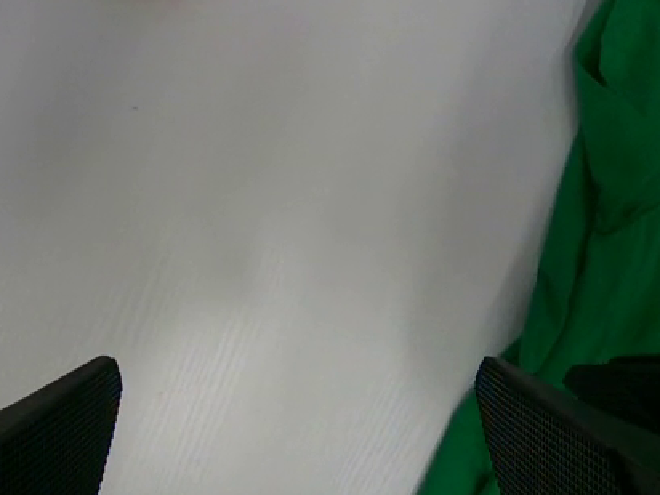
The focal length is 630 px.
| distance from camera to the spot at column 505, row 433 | 5 inches |
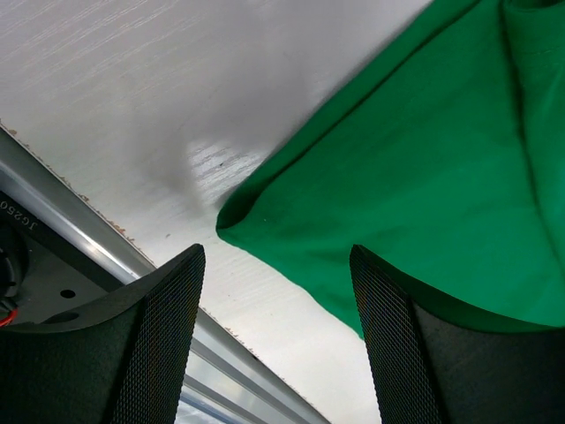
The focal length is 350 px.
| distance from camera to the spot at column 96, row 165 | 5 inches |
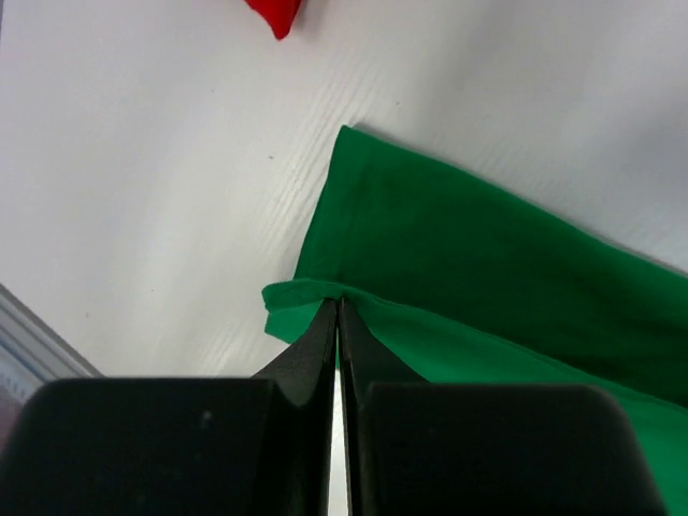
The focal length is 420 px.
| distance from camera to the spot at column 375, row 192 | 9 inches |
